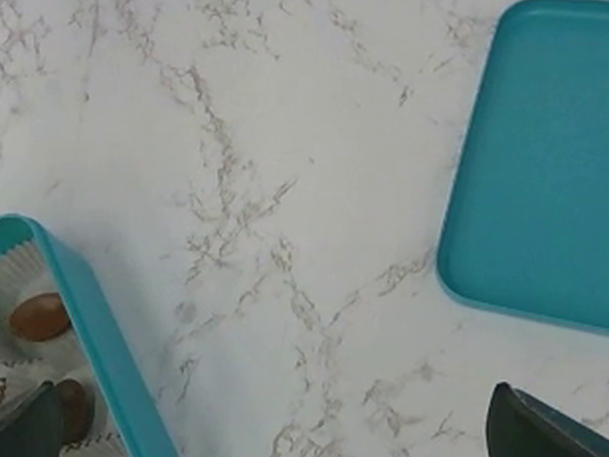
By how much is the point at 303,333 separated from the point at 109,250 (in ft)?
0.429

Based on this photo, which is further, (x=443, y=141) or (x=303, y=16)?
(x=303, y=16)

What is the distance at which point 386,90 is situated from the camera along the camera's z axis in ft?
1.493

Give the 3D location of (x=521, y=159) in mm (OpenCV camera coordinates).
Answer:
(114, -36, 415)

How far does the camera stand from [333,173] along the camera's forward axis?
0.439 metres

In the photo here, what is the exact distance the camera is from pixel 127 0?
0.534 meters

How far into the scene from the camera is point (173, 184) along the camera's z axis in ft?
1.512

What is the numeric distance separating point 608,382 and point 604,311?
35 millimetres

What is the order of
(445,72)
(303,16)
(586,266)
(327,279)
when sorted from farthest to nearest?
(303,16), (445,72), (327,279), (586,266)

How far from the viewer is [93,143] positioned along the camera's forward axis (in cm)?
48.8

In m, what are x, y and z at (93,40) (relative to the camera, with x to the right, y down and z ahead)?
(-0.142, -0.125, 0.526)

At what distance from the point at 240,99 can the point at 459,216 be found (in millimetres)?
155

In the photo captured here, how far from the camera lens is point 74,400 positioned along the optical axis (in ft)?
1.288

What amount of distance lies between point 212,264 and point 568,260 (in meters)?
0.187

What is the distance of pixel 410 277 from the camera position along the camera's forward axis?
0.401m

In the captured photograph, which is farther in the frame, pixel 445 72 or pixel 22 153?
pixel 22 153

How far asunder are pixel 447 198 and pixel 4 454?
32.7 centimetres

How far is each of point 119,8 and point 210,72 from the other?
0.307 feet

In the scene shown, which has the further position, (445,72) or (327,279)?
(445,72)

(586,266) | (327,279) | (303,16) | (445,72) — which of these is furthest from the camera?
(303,16)

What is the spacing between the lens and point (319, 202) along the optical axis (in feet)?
1.420

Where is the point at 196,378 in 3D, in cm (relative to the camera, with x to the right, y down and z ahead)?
(-5.7, 8.0, 40.3)

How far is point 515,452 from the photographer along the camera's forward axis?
0.425 feet
